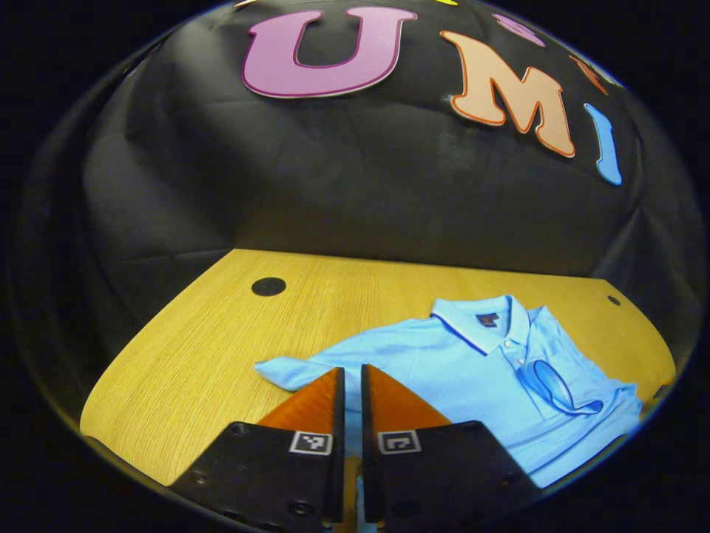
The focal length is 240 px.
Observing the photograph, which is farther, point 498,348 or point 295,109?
point 295,109

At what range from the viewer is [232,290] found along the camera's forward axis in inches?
12.16

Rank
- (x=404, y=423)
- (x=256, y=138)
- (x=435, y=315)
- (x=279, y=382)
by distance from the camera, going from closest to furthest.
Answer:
(x=404, y=423), (x=279, y=382), (x=435, y=315), (x=256, y=138)

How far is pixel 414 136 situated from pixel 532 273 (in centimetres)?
42.8

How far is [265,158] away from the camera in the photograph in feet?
1.164

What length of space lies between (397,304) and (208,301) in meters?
0.265

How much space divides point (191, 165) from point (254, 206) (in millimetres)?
179

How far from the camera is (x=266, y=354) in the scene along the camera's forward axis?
0.211m

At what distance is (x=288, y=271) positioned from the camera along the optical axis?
0.380 m

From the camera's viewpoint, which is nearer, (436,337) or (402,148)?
(436,337)

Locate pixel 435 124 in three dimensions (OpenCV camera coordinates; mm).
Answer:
(136, -273, 316)

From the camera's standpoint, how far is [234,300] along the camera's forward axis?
0.288m

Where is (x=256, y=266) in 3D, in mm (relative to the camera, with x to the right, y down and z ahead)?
(-172, -2, 388)

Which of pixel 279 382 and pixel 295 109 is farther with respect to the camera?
pixel 295 109

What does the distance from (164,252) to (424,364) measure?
56.5cm

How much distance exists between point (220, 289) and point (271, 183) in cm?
22.2

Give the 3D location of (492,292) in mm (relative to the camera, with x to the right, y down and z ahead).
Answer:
(248, 52, 372)

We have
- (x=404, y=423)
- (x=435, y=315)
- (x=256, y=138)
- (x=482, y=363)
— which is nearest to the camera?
(x=404, y=423)

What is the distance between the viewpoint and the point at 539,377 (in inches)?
6.97

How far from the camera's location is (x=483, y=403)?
164 millimetres

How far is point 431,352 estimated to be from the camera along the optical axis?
0.763ft

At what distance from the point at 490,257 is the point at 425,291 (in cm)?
19.4

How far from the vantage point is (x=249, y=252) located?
43.7cm
